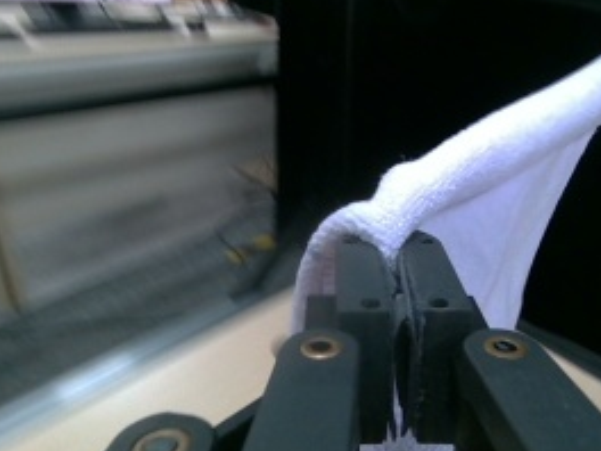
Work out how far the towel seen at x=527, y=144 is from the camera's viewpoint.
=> 0.14 m
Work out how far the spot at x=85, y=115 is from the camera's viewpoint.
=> 1.41 m
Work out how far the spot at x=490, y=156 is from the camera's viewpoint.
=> 0.13 m
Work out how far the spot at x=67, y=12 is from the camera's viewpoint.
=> 1.52 m
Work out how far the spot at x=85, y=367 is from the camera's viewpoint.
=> 1.32 m
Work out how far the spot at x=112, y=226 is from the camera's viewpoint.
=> 1.88 m
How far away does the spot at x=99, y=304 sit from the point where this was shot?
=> 1.53 m
